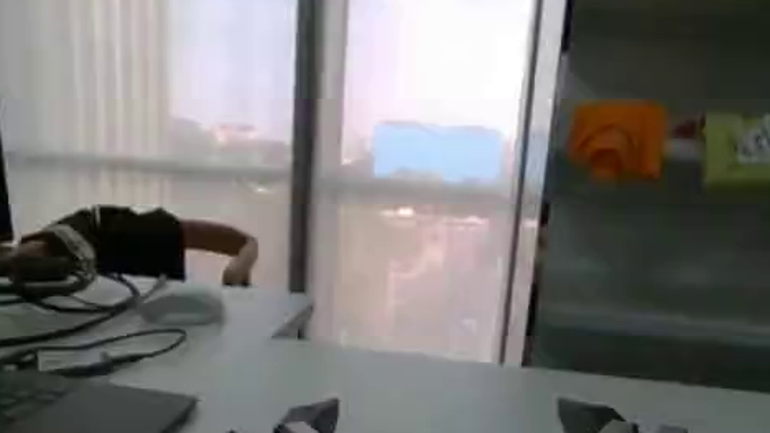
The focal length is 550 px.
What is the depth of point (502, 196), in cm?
167.7
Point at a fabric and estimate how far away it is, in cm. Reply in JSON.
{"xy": [616, 144], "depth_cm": 105.0}
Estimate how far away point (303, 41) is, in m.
1.693
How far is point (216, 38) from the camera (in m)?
1.761
